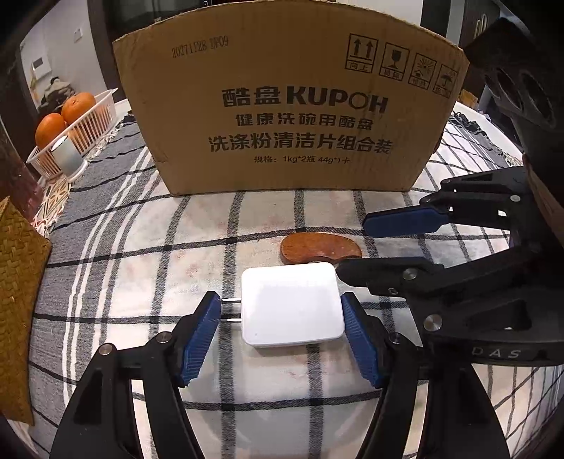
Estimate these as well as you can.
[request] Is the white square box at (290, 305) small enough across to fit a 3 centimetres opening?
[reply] No
